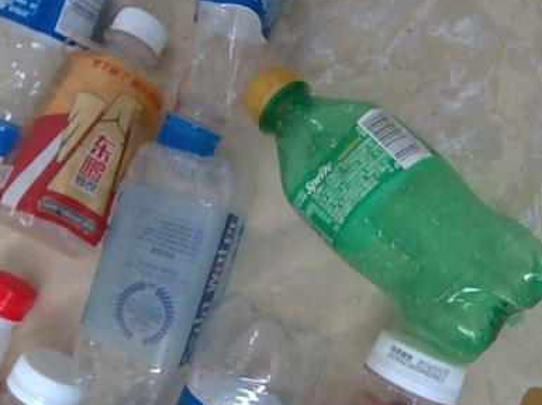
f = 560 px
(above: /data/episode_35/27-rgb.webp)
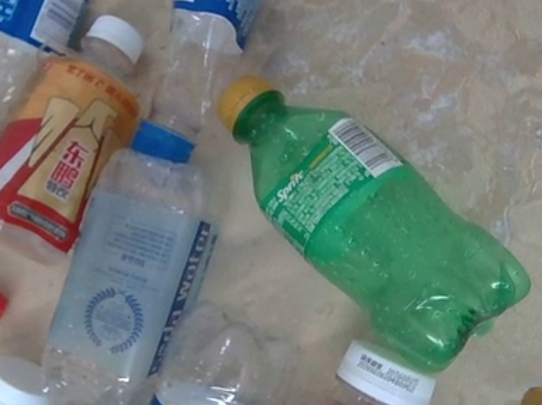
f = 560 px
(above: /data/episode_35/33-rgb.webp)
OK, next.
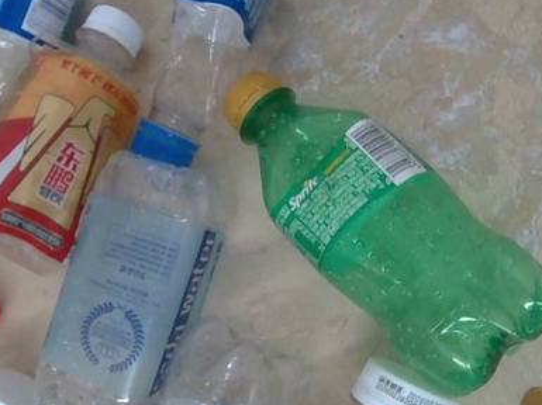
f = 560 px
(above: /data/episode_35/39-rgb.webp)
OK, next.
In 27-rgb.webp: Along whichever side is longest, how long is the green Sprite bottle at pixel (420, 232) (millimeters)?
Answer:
Somewhere around 156 mm.
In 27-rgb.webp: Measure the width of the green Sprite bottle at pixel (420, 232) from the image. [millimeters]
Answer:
Somewhere near 59 mm.
